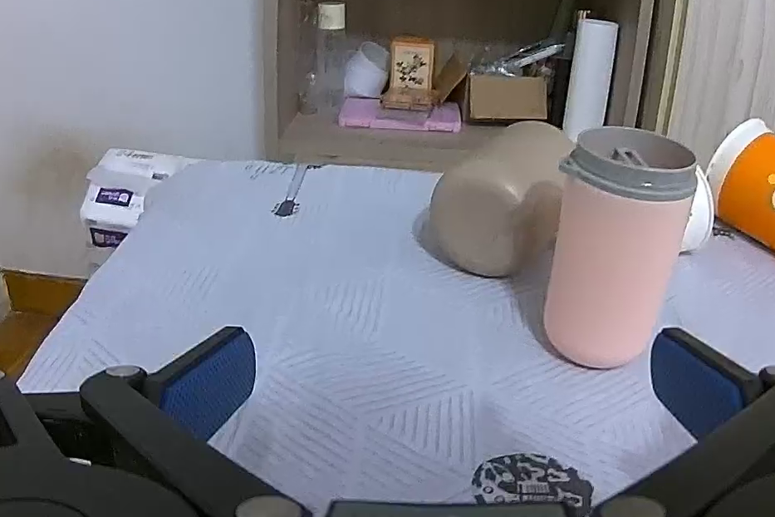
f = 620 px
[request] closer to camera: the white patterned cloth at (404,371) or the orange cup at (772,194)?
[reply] The white patterned cloth.
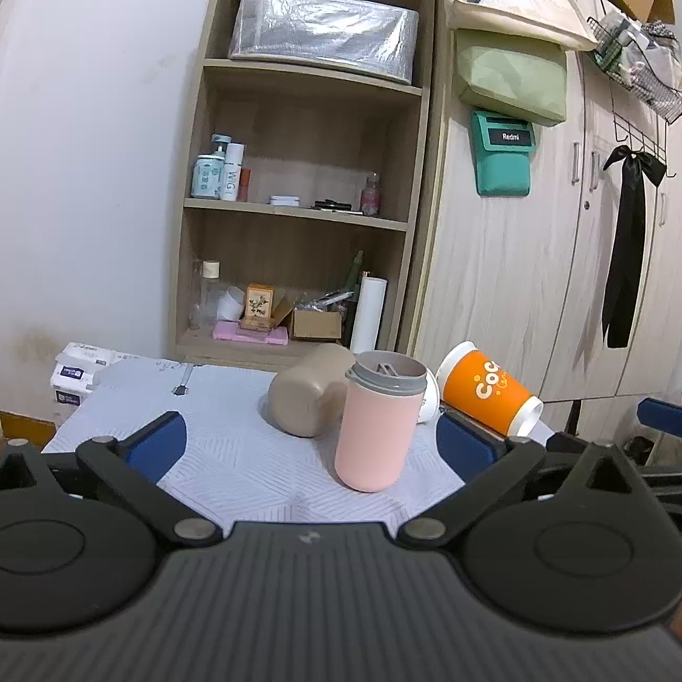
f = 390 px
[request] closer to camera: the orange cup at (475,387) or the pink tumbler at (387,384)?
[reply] The pink tumbler.
